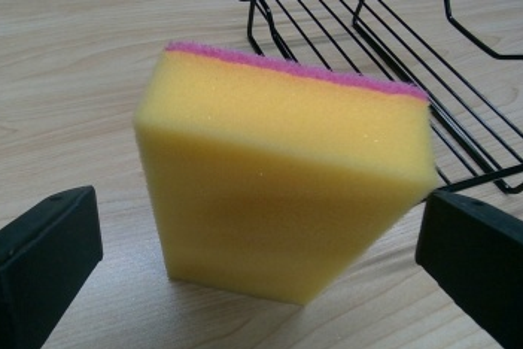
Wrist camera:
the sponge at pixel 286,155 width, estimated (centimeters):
6.6
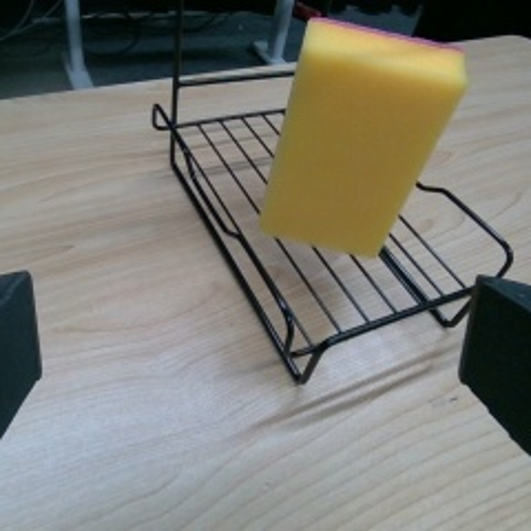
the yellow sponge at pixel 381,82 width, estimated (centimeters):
6.7
